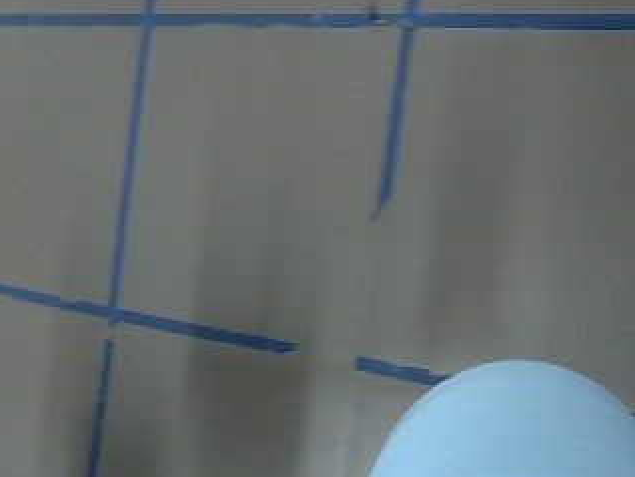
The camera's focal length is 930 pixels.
1. How far away does the point at (271, 313) sit from the point where this was shot?
694 millimeters
2. Checking: how far is the point at (337, 245) from my camera right now?
666 millimeters
3. With the point at (347, 167) as zero, what's the depth of the point at (141, 133)?
120 millimeters
